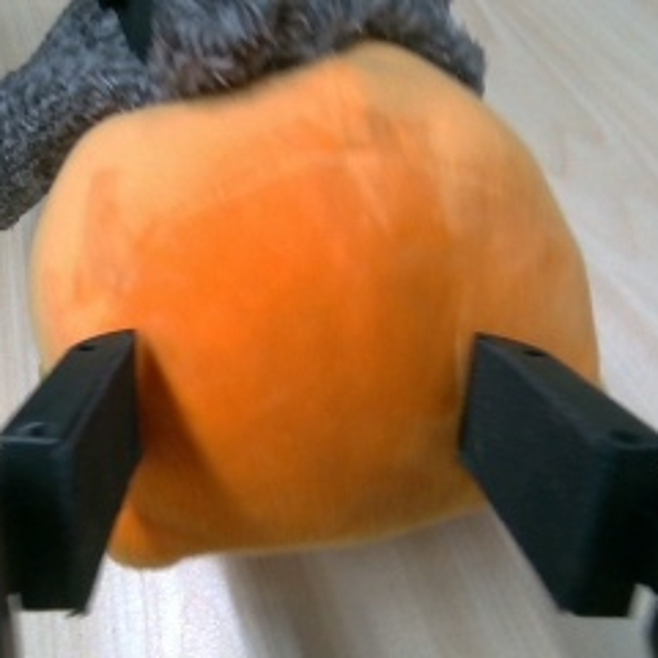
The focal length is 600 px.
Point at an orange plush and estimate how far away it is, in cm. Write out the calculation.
Position in the image: (302, 223)
Edges: (246, 89), (380, 536)
Size in the image = √((380 − 246)² + (536 − 89)²) = 467 px
True size ≈ 8.5 cm
Depth = focal length × true size / size in the image = 600 × 8.5 / 467 = 10.9 cm
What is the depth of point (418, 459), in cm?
9.6
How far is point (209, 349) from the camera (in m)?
0.088
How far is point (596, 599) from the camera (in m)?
0.069
